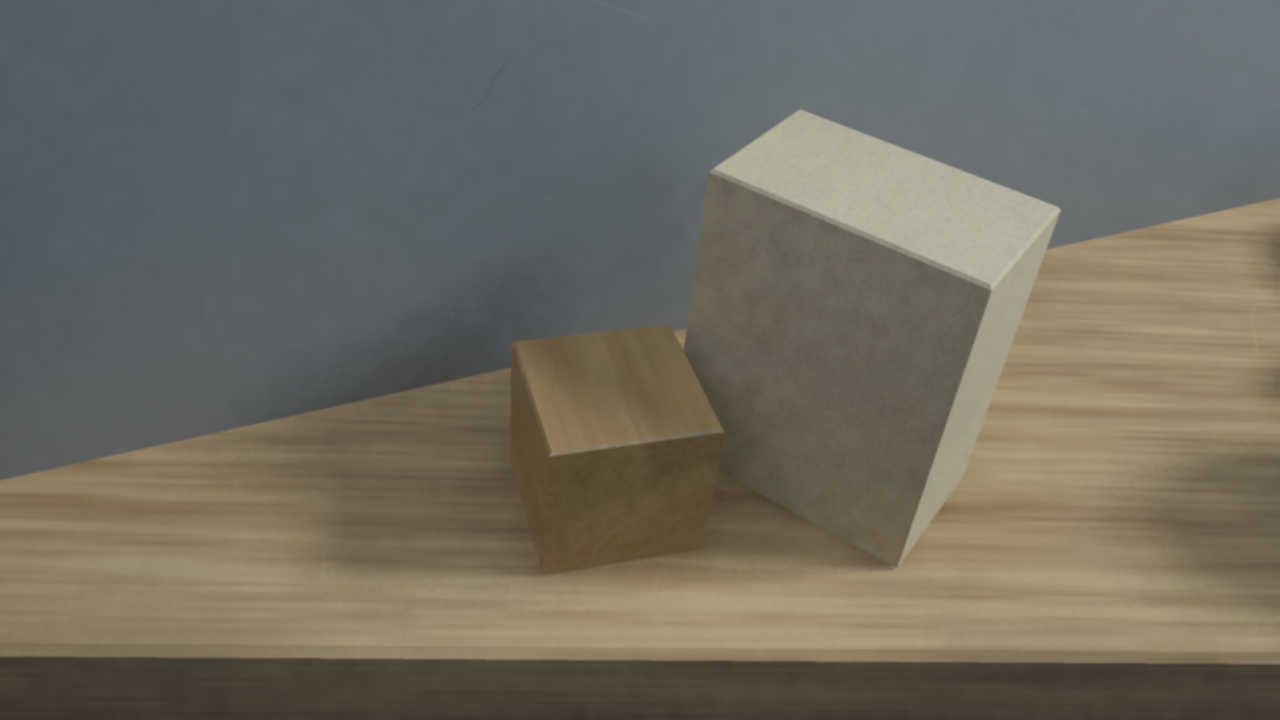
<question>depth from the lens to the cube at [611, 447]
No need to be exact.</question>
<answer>About 256 millimeters.</answer>
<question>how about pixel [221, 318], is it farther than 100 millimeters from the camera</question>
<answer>Yep.</answer>
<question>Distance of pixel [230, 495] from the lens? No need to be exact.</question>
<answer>About 289 millimeters.</answer>
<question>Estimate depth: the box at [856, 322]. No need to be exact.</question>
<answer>About 258 millimeters.</answer>
